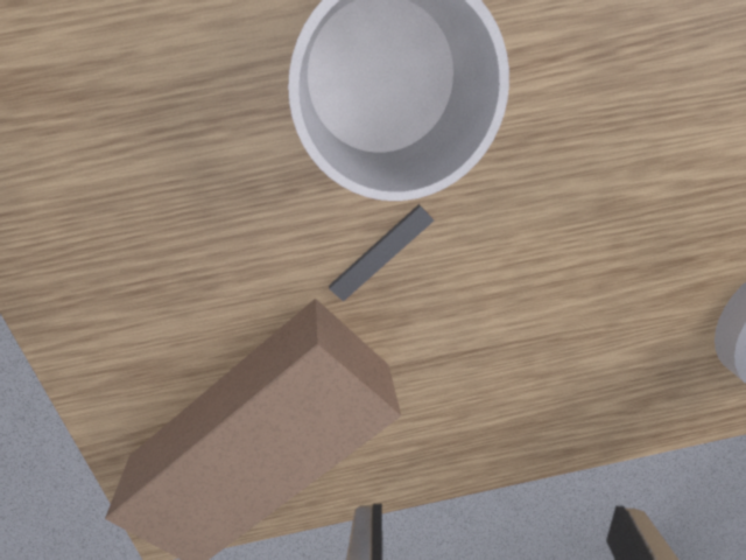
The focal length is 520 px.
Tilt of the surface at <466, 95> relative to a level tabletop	85 deg
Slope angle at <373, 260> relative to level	1 deg
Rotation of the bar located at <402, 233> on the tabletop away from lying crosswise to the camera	43 deg
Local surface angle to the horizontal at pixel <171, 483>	0 deg
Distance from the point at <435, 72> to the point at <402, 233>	3.0 inches
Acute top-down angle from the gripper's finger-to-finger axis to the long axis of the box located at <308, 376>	41 deg
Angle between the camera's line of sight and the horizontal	63 deg
